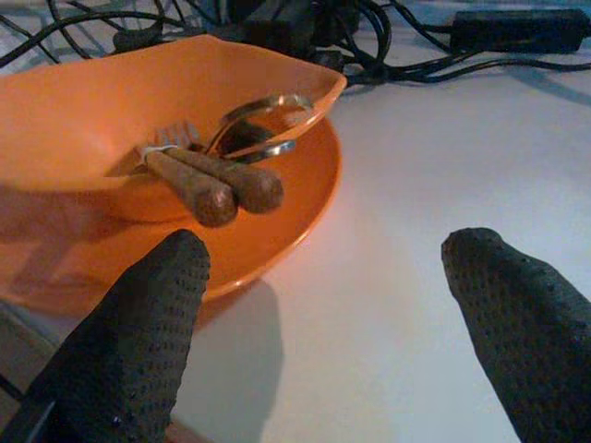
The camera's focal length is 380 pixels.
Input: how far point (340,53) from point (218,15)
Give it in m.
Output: approx 0.271m
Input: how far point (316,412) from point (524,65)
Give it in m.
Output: approx 0.397m
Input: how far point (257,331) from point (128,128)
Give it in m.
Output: approx 0.168m
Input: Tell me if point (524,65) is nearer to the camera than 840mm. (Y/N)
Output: Y
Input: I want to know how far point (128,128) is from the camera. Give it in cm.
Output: Somewhere near 24.6cm.
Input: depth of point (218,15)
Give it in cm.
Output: I'd say 51.7cm.
